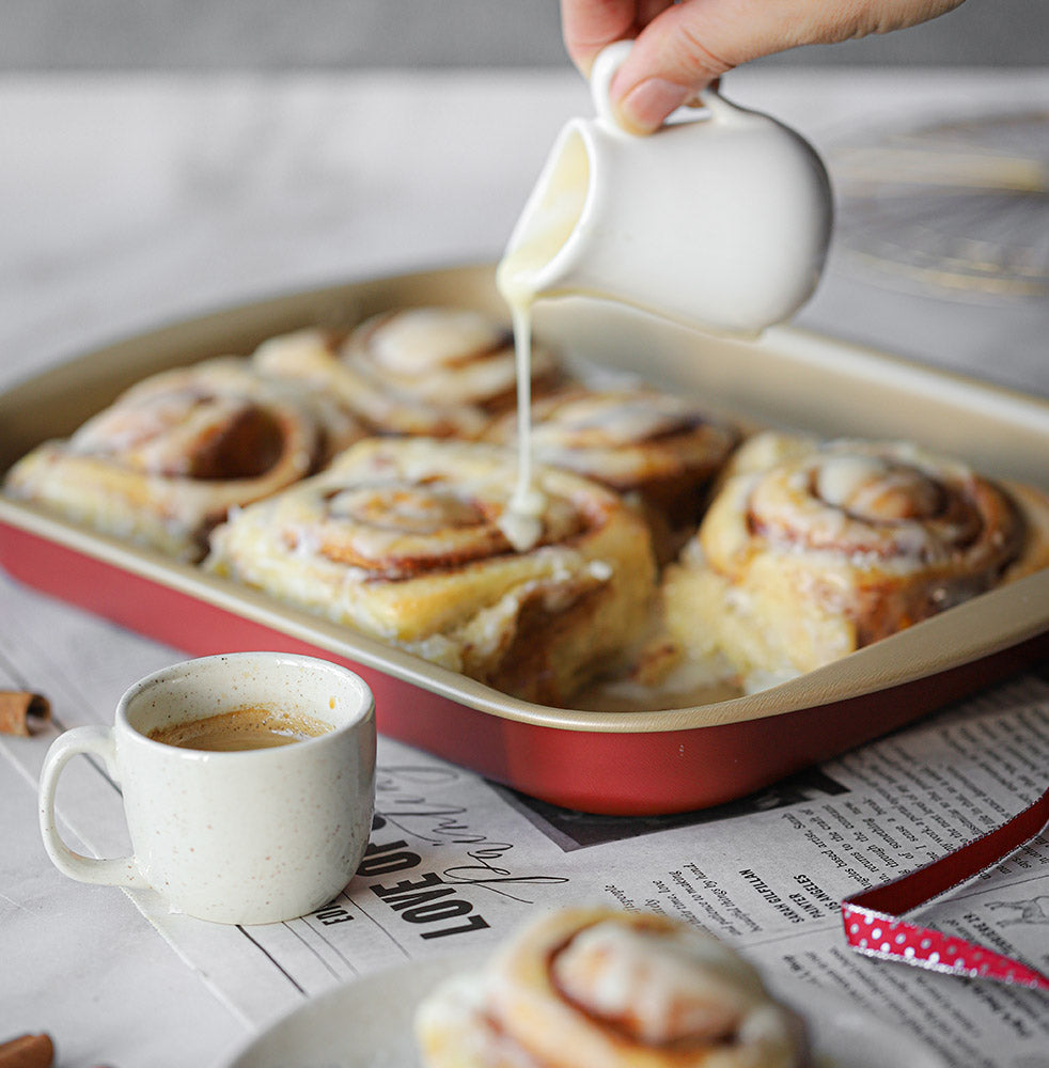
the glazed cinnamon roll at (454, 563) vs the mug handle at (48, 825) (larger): The glazed cinnamon roll.
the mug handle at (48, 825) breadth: 2.0 centimeters.
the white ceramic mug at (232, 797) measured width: 7.5 centimeters.
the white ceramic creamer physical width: 7.5 centimeters.
